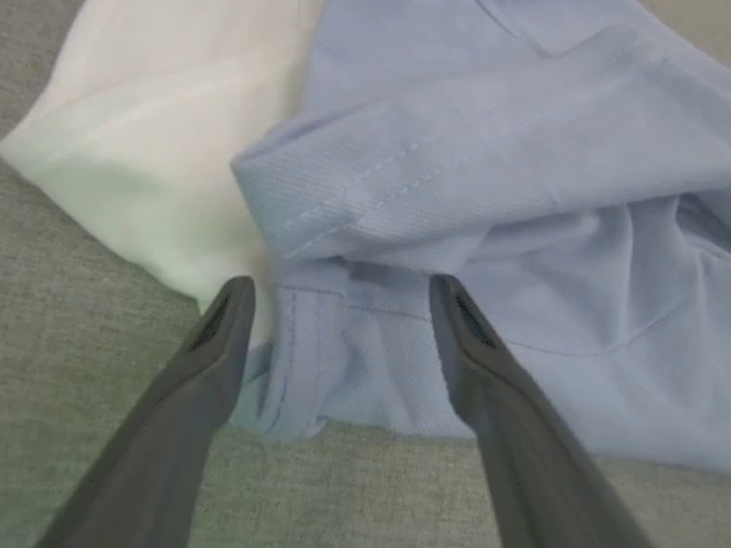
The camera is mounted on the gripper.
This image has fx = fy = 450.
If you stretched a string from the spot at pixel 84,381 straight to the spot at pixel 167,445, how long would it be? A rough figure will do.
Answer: About 5 centimetres.
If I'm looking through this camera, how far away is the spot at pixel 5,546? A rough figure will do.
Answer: About 9 centimetres.
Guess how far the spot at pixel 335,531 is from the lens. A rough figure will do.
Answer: About 12 centimetres.
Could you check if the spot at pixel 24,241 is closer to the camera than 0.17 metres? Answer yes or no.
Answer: Yes.
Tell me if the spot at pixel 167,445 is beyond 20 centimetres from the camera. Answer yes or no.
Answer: No.
